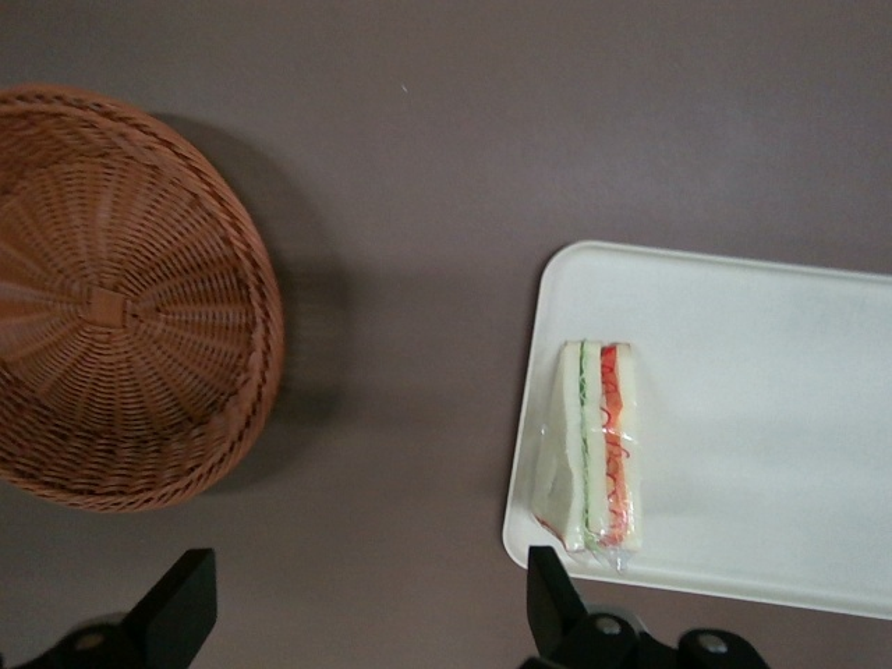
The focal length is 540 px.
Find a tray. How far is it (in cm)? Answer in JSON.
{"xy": [763, 358], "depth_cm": 39.4}
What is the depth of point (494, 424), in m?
0.421
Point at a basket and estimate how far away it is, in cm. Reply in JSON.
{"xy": [144, 335], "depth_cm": 40.8}
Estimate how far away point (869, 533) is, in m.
0.417
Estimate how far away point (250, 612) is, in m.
0.472
